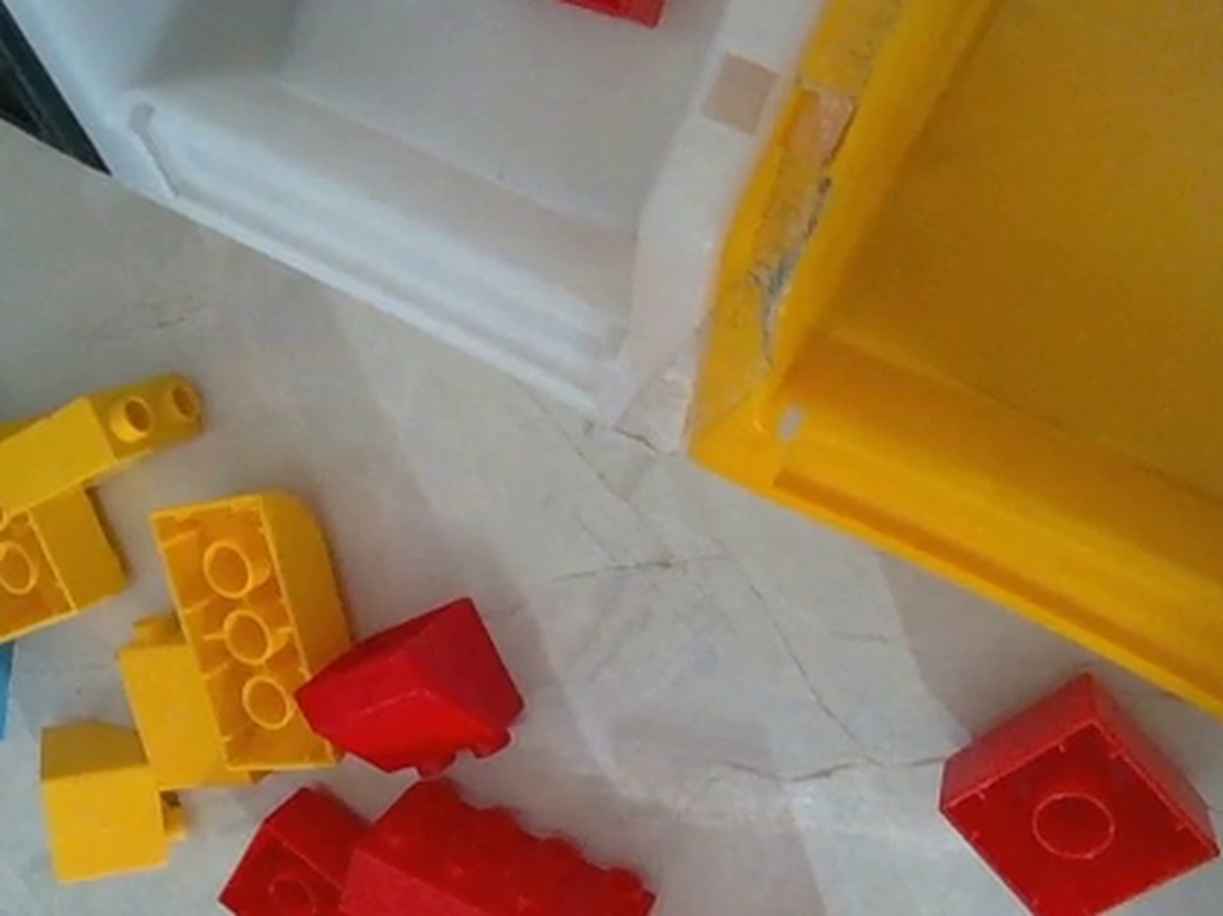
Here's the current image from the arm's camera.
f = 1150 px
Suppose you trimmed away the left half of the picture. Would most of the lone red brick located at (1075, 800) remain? yes
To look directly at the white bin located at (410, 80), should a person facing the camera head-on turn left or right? right
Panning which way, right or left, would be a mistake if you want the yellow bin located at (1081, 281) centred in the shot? left
